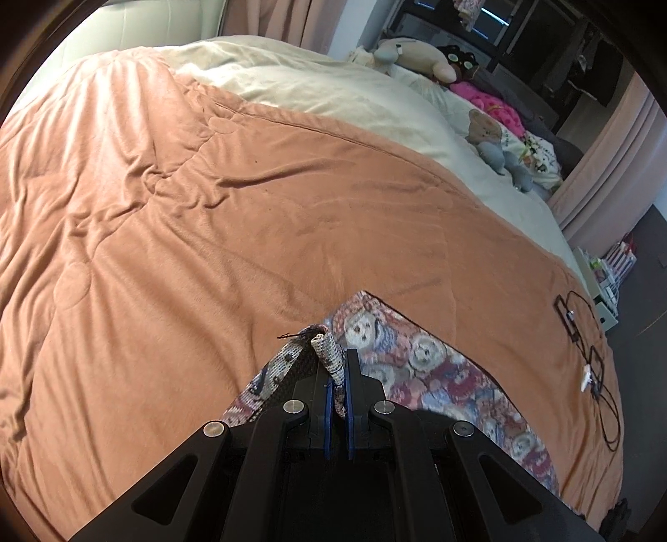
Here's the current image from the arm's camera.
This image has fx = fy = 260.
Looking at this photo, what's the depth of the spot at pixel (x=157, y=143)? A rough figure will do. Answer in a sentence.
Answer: Looking through the camera, the spot at pixel (x=157, y=143) is about 245 millimeters away.
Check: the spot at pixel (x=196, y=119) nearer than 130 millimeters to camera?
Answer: no
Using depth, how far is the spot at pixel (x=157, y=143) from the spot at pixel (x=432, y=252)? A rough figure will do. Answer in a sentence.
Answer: The estimated distance from the spot at pixel (x=432, y=252) to the spot at pixel (x=157, y=143) is 395 millimeters.
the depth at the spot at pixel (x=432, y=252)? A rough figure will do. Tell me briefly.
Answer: The spot at pixel (x=432, y=252) sits 302 millimeters from the camera.
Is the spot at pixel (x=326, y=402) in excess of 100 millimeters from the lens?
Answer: no
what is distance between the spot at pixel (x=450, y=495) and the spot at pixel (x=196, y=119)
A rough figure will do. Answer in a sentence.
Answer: The distance separating the spot at pixel (x=450, y=495) and the spot at pixel (x=196, y=119) is roughly 476 millimeters.
